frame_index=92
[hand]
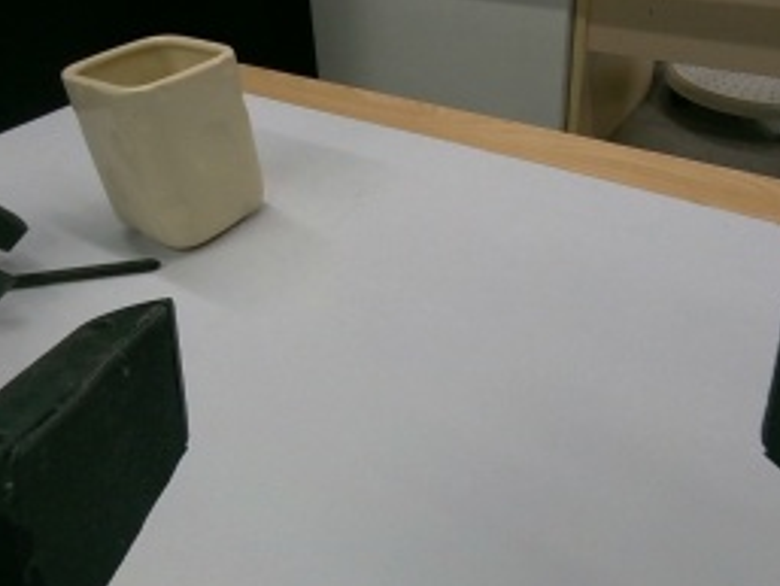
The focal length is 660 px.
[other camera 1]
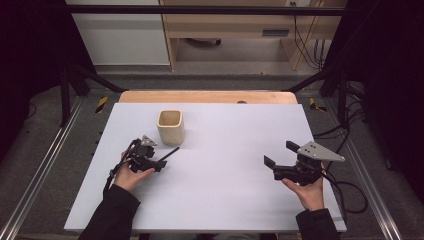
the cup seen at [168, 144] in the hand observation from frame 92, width The real-world width of the cup seen at [168, 144] in the hand observation from frame 92 is close to 9.5 cm.
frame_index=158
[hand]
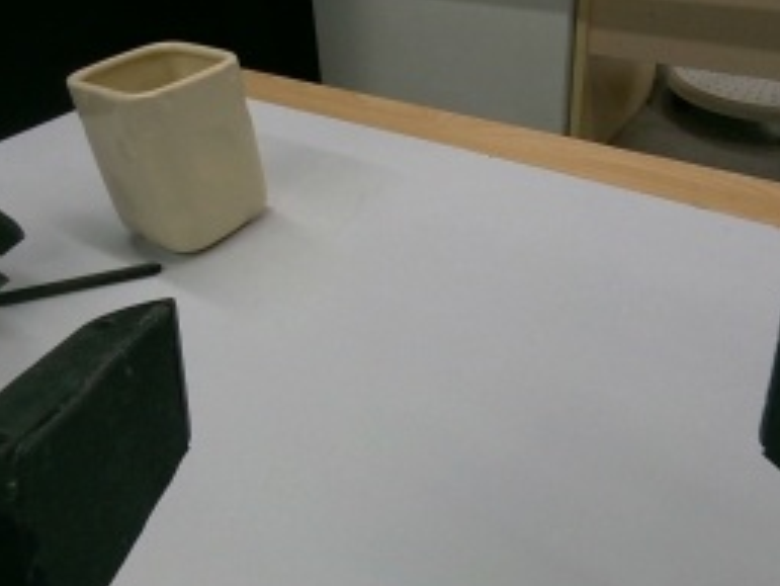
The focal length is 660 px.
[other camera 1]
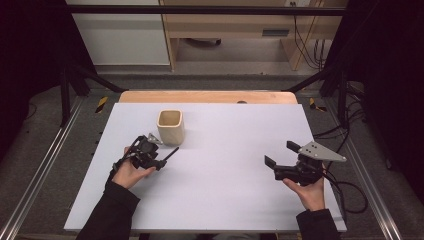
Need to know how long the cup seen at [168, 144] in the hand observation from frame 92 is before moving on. Measured along its longest side, the cup seen at [168, 144] in the hand observation from frame 92 is about 13.3 cm.
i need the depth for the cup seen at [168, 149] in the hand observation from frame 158 The cup seen at [168, 149] in the hand observation from frame 158 is at a depth of 37.0 cm.
